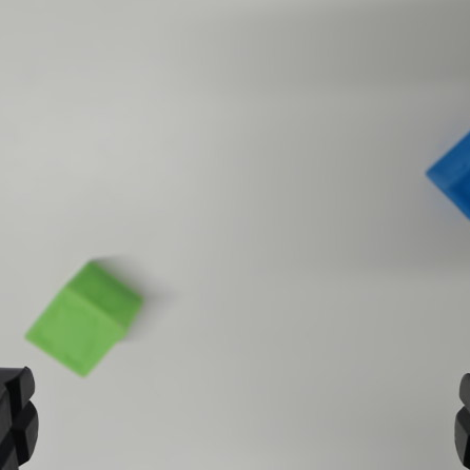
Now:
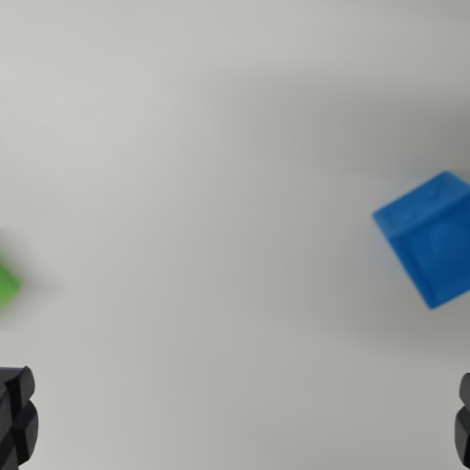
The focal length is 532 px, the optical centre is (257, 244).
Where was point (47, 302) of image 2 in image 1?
[166, 309]
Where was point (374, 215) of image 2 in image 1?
[427, 173]
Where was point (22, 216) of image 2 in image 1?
[132, 242]
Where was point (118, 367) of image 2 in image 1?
[234, 351]
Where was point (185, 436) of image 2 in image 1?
[303, 399]
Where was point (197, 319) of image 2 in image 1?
[292, 296]
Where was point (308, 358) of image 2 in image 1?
[395, 309]
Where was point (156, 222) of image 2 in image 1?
[242, 222]
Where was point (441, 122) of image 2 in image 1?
[468, 79]
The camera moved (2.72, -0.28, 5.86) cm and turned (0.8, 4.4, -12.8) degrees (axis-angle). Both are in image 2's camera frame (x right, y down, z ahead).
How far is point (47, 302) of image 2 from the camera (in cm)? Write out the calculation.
In image 1: (166, 309)
Lens distortion: small
With the camera's turn undone = (166, 309) rotated by (-0.8, -4.4, 12.8) degrees = (110, 291)
Disparity in x = 110 - 47 = 63 px
Pixels from centre = 110 - 257 = -147 px
Depth = (focal length * move right - pixels from centre * move ahead) / disparity = (532 * 2.72 - (-147) * 5.86) / 63 = (1447.04 - (-861.42)) / 63 = 2308.46 / 63 = 36.6 cm
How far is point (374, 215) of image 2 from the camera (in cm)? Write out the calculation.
In image 1: (427, 173)
Lens distortion: small
With the camera's turn undone = (427, 173) rotated by (-0.8, -4.4, 12.8) degrees = (393, 216)
Disparity in x = 393 - 374 = 19 px
Pixels from centre = 393 - 257 = 136 px
Depth = (focal length * move right - pixels from centre * move ahead) / disparity = (532 * 2.72 - 136 * 5.86) / 19 = (1447.04 - 796.96) / 19 = 650.08 / 19 = 34.2 cm
